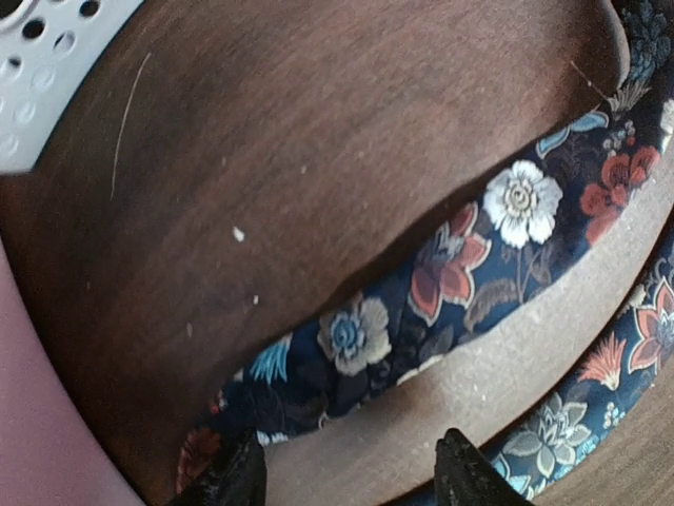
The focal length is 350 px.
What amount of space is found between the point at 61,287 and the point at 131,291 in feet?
0.137

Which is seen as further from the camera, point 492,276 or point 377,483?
point 377,483

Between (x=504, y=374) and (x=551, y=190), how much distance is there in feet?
0.208

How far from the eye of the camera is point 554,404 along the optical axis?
107mm

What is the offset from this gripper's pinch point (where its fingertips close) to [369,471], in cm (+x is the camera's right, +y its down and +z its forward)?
(0.8, 2.7, 2.8)

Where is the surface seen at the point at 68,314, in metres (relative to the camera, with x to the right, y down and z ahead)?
(-0.120, 0.022, 0.120)

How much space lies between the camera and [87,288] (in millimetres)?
117

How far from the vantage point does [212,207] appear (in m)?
0.108

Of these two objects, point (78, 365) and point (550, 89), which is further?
point (78, 365)

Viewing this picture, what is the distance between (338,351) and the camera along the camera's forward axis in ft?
0.335

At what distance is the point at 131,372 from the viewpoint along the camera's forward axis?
0.399 feet

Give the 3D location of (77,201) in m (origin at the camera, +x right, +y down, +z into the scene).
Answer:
(-0.107, -0.024, 0.112)

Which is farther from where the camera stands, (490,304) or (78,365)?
(78,365)

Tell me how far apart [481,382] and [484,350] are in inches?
0.47

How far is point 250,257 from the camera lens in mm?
110

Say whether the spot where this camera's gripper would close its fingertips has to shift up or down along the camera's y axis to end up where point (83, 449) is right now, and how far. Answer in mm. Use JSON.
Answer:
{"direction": "down", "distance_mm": 30}

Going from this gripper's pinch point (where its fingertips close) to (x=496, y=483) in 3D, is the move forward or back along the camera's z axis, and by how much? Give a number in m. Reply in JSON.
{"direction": "back", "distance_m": 0.031}

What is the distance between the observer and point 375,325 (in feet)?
0.321

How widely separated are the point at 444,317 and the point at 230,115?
0.090 metres

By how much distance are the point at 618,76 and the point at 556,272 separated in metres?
0.080

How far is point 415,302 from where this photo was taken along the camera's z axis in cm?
9.5

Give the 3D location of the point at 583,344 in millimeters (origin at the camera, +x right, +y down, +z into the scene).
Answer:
(87, 29, 107)

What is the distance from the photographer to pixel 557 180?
0.292ft

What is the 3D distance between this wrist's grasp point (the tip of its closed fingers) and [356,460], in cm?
3.5

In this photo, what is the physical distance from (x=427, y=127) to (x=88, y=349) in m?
0.157
